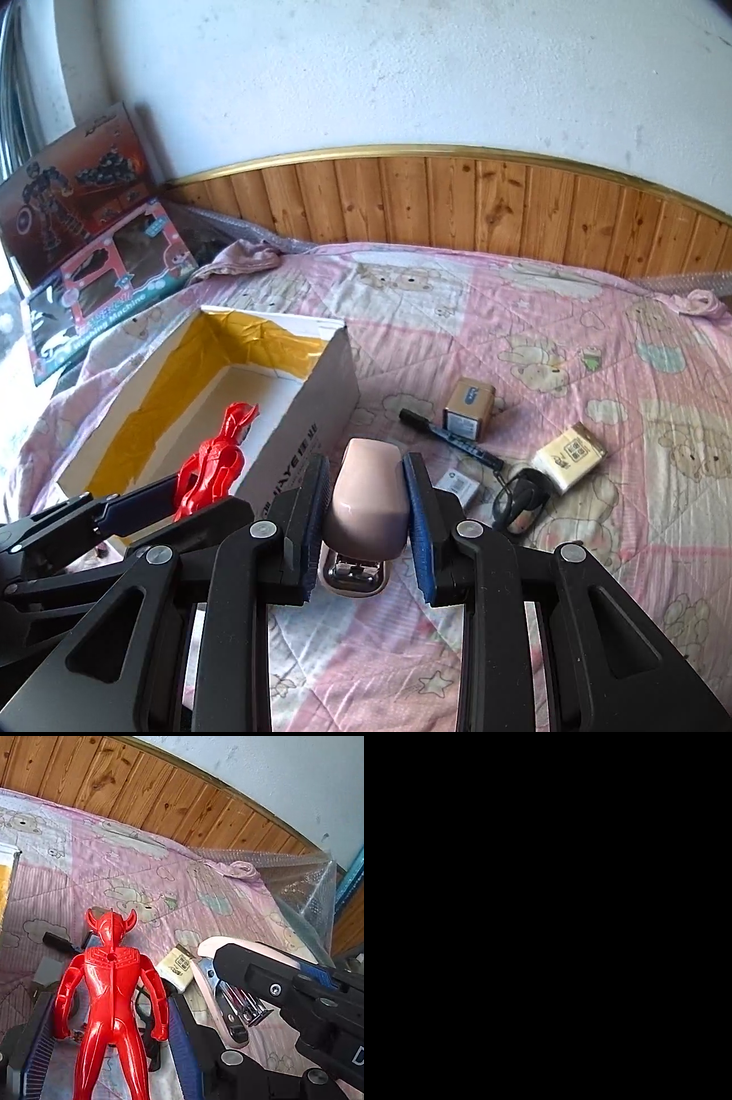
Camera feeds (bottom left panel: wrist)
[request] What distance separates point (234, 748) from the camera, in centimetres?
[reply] Around 66.7 centimetres
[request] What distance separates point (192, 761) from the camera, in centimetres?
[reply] Around 66.7 centimetres
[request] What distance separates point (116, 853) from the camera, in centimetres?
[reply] Around 63.9 centimetres
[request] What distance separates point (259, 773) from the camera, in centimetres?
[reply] Around 73.8 centimetres
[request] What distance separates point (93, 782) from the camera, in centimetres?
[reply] Around 62.3 centimetres
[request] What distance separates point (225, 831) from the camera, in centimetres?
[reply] Around 83.9 centimetres
